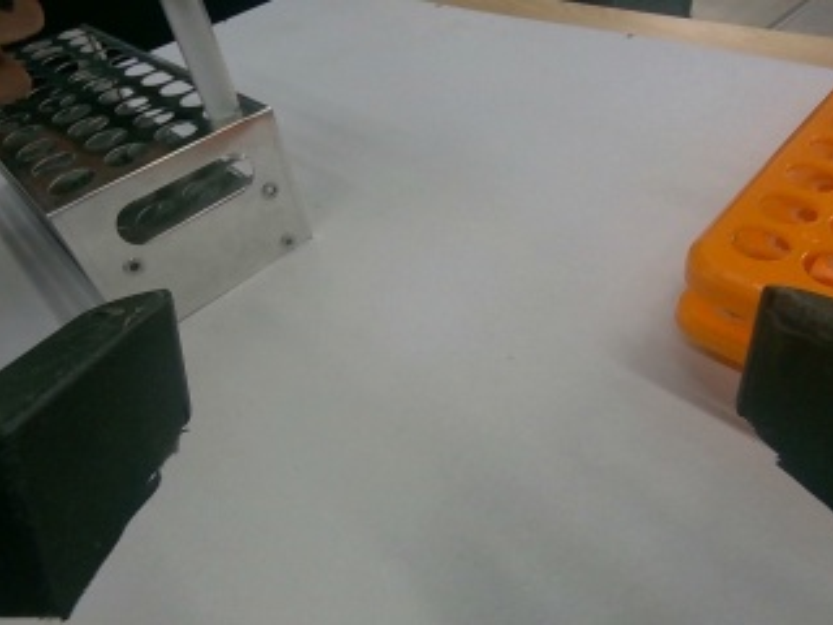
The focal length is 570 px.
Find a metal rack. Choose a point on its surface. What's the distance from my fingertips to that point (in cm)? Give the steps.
Where the fingertips would meet: pixel (465, 345), depth ≈ 11.2 cm
Metal rack: pixel (149, 162), depth ≈ 22.7 cm
Ahead = object depth - fingertip depth = 22.7 - 11.2 = 11.5 cm
Right of the fingertips ≈ -11.8 cm
Down from the fingertips ≈ -6.7 cm
Straight-line distance = sqrt(ahead^2 + right^2 + down^2) = sqrt(11.5^2 + (-11.8)^2 + (-6.7)^2) = 17.8 cm
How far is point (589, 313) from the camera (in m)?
0.236
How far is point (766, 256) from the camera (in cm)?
18.0
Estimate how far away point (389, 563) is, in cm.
17.4
